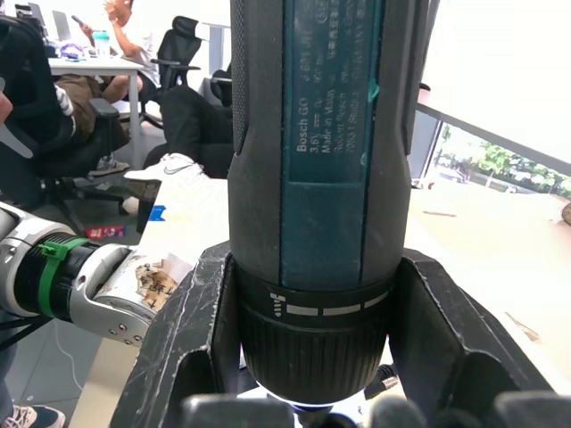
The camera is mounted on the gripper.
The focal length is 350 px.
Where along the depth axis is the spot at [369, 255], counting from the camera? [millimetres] 67 mm
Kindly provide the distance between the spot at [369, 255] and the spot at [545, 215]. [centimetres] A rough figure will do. 71 cm
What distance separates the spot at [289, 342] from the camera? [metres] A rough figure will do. 0.07 m
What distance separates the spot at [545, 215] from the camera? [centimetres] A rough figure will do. 61 cm
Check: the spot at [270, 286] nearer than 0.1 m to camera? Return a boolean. true
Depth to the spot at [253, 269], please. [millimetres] 72 mm
